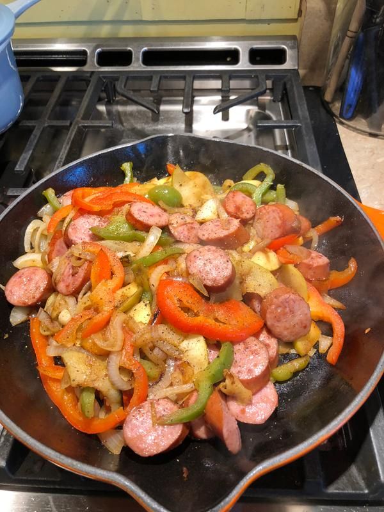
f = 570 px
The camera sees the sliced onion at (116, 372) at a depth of 35.9 cm.
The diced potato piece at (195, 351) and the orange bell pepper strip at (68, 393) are 8.8 cm apart.
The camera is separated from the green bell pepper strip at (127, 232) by 42.2 cm.
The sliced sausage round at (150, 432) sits 33.9 cm from the camera.
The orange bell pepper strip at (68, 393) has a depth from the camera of 37.2 cm.
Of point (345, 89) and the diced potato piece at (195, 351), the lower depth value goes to the diced potato piece at (195, 351).
